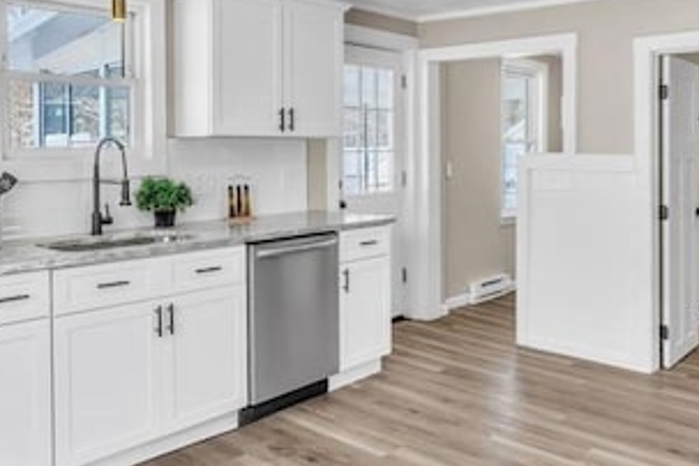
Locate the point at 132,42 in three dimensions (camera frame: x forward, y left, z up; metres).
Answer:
(3.80, 1.16, 1.02)

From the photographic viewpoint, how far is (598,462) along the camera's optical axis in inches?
130

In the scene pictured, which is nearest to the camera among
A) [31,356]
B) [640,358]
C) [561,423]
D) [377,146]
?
[31,356]

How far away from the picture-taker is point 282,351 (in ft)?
12.3

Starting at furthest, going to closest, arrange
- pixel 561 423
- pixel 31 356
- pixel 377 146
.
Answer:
pixel 377 146, pixel 561 423, pixel 31 356

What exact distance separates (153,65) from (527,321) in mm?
2955

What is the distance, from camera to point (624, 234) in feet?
14.9

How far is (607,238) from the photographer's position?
463 centimetres

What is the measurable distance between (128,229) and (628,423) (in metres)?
2.66

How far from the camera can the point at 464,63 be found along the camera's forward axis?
19.3 feet

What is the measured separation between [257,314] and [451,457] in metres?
1.09

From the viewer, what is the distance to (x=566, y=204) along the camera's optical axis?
4795 mm

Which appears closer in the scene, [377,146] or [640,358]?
[640,358]

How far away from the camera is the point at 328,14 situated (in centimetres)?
430

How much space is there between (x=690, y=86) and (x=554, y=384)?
2.18m

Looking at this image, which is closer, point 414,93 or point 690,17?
point 690,17

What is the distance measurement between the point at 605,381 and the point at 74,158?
10.4 ft

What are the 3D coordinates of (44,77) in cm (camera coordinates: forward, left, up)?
(344, 147, 76)

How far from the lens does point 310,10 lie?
4173 millimetres

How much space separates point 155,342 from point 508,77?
14.9 ft

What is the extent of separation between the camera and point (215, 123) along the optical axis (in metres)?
3.77

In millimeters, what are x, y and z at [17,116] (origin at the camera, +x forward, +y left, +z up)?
(3388, 1574, 556)

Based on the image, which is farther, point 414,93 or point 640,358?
point 414,93
